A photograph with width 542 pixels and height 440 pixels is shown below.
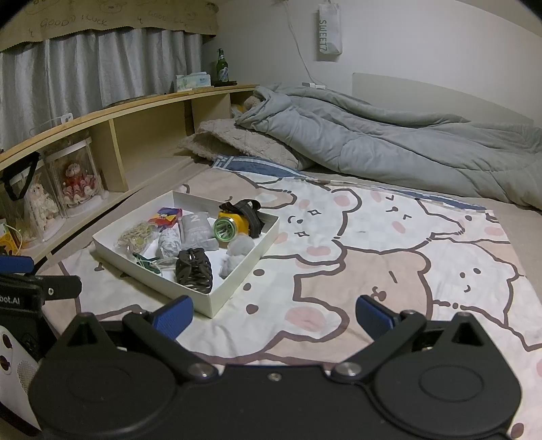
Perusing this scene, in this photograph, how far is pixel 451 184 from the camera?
0.731 m

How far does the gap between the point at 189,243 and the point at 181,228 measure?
0.068 metres

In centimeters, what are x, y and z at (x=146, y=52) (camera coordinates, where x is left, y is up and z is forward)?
(64.6, 90.6, 87.9)

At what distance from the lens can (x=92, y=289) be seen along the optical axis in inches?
15.03

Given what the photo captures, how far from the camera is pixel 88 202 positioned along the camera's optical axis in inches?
25.74

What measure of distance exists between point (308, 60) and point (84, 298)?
4.770 feet

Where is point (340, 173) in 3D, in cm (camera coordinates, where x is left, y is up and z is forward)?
(-24.3, 23.4, 91.6)

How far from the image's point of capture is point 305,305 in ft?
1.270

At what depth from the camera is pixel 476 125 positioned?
859 mm

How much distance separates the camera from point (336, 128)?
0.908 m

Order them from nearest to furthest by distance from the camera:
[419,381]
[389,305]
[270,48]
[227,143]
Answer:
[419,381]
[389,305]
[227,143]
[270,48]

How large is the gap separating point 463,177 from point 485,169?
0.126m

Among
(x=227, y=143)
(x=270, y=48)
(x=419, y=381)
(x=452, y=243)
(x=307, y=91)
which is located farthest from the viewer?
(x=270, y=48)

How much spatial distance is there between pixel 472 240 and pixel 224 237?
1.978ft

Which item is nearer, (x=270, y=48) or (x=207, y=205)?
(x=207, y=205)

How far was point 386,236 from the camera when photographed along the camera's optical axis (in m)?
0.538

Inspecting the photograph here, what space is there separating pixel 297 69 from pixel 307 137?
2.200 ft

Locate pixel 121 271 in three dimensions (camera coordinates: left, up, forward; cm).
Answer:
(30.1, -7.1, 41.9)

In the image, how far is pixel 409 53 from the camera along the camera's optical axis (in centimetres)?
93.4

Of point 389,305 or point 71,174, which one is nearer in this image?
point 389,305

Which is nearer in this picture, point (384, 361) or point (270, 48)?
point (384, 361)

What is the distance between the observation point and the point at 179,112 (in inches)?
44.53

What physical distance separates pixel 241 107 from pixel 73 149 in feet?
3.037
